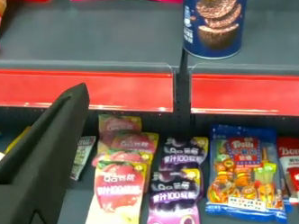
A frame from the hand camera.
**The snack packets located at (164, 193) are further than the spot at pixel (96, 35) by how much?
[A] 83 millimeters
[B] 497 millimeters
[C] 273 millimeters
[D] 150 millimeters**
[C]

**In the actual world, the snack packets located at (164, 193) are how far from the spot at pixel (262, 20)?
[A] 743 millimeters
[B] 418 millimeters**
[B]

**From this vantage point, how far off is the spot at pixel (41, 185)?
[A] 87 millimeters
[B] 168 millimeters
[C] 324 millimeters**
[A]

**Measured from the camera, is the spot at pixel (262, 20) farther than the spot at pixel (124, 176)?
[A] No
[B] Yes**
[A]

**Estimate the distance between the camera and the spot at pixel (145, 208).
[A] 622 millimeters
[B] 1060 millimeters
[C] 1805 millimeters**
[A]

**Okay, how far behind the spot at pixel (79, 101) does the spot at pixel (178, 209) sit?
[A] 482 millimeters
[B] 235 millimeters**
[A]

